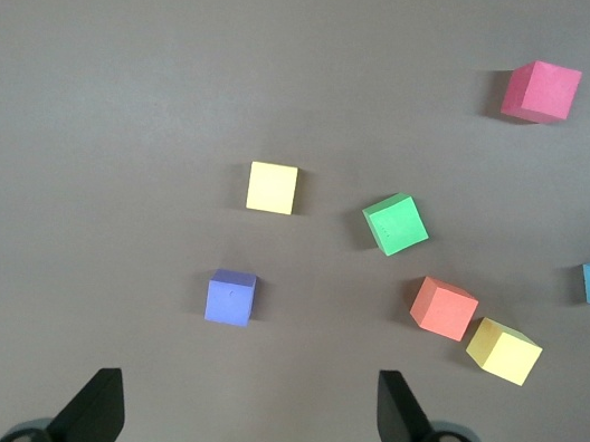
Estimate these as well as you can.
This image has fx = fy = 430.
From this vantage point, how far off is the surface at (276, 405)? Give it in mm. Answer: 681
Which one is closer to the lens, the surface at (34, 424) or the surface at (503, 9), in this image? Answer: surface at (503, 9)
For the log: distance between the surface at (120, 175) and the surface at (555, 288)? Give it in mm. Answer: 668
How far does the surface at (120, 175) lie from the point of view of this shot? Give it in mm. Answer: 634
What is the distance between the camera and the surface at (555, 288)? Give it in mm. Answer: 650
Distance of the surface at (532, 292) from camera < 860 mm? Answer: Yes
